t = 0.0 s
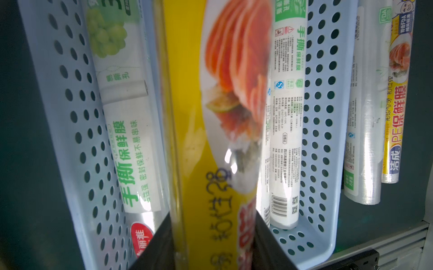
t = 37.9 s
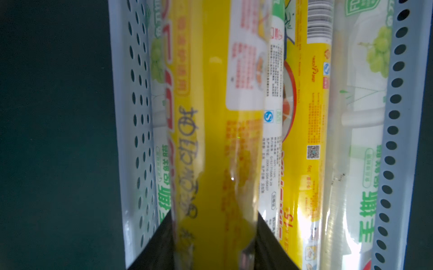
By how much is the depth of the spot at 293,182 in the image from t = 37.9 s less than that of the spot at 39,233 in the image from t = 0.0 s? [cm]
5.5cm
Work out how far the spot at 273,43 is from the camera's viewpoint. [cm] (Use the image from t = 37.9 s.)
~10.0cm
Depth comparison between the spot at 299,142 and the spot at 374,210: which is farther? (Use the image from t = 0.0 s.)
The spot at 374,210
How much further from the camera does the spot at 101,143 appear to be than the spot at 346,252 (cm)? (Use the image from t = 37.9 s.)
~4.0cm
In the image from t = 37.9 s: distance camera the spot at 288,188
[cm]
~11.9cm
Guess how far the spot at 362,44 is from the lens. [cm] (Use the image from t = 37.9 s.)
~11.4cm
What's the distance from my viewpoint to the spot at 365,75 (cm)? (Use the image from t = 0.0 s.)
~20.9cm
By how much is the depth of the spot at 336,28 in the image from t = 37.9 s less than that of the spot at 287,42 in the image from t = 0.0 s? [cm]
3.5cm
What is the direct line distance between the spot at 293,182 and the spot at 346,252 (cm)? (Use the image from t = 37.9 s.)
~7.4cm
